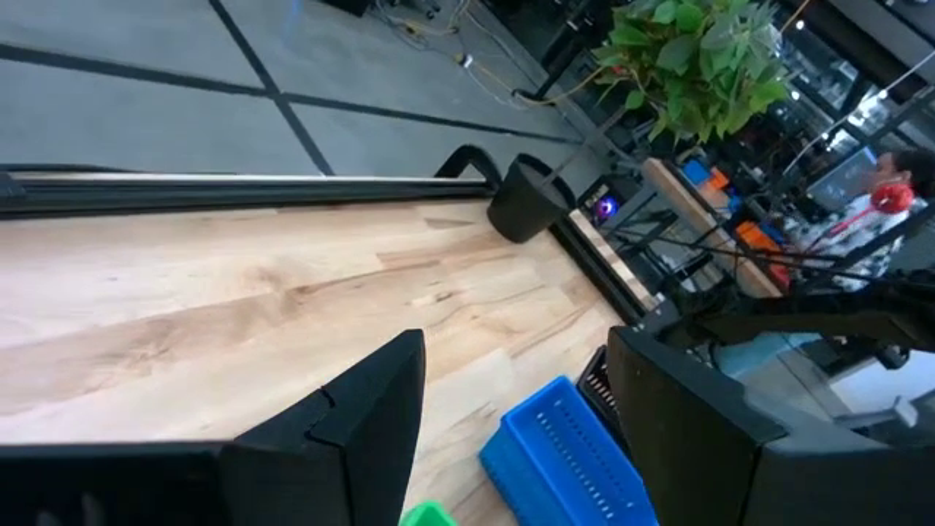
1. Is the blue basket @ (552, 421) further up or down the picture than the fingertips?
Down
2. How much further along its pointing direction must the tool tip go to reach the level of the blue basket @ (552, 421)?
About 30.0 centimetres
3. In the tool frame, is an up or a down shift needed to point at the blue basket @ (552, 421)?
Down
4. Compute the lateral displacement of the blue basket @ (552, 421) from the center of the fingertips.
7.0 centimetres to the right
